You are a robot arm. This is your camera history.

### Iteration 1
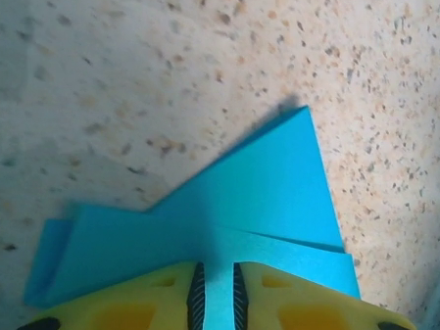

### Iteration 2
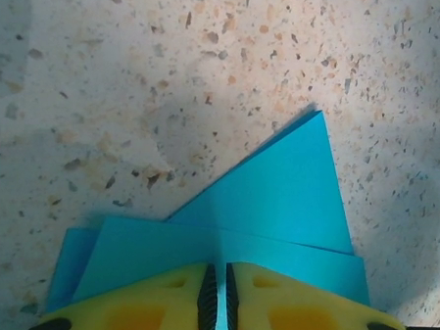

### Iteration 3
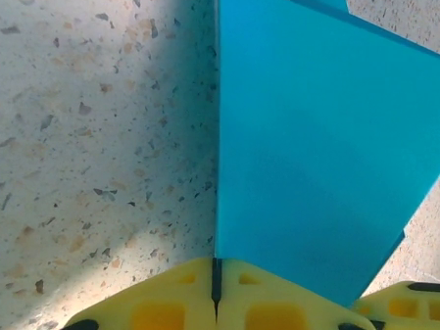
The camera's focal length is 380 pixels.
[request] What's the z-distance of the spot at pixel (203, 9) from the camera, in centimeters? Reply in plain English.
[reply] Estimated at 10.6cm.
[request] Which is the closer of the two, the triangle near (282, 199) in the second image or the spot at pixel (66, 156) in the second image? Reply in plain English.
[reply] That would be the spot at pixel (66, 156) in the second image.
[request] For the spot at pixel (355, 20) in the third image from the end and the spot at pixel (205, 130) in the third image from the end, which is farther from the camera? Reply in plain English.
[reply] It's the spot at pixel (355, 20) in the third image from the end.
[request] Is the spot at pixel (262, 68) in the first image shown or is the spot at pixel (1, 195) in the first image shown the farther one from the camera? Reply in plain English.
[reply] The spot at pixel (262, 68) in the first image shown is further away.
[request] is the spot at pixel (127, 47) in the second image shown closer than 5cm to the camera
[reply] No.
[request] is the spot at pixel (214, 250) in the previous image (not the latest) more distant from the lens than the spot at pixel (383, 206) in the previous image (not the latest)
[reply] No.
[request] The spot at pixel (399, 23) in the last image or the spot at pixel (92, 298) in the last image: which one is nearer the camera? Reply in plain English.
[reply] The spot at pixel (92, 298) in the last image is nearer the lens.
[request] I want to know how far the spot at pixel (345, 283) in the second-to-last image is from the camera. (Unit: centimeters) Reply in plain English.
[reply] About 13.0cm from the camera.
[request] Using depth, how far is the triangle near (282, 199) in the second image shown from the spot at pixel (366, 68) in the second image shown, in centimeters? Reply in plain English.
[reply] Close to 4.7cm.
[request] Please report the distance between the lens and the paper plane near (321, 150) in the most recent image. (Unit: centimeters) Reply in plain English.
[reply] It's roughly 10.9cm from the lens.
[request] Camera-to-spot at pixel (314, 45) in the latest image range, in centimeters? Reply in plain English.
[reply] About 10.5cm.
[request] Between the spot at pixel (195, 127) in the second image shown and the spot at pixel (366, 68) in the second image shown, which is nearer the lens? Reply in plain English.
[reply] It looks like the spot at pixel (195, 127) in the second image shown is nearer.
